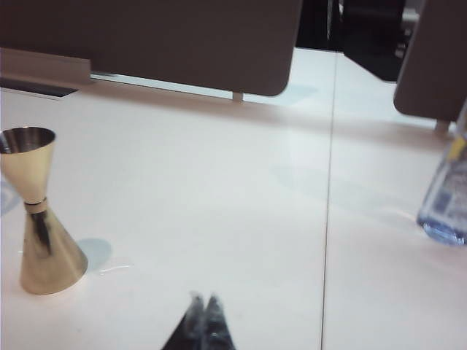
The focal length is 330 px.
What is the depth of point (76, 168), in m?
0.428
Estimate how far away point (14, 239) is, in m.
0.313
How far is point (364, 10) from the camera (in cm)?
240.3
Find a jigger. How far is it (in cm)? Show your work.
Location: (54, 262)
Opposite edges: (29, 127), (57, 291)
Size in pixels = √((57 − 29)² + (291 − 127)²) = 166 px
Real size ≈ 13.0 cm
Depth = focal length × real size ÷ size in pixels = 330 × 13.0 ÷ 166 = 25.8 cm
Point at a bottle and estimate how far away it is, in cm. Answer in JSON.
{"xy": [441, 216], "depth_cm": 34.6}
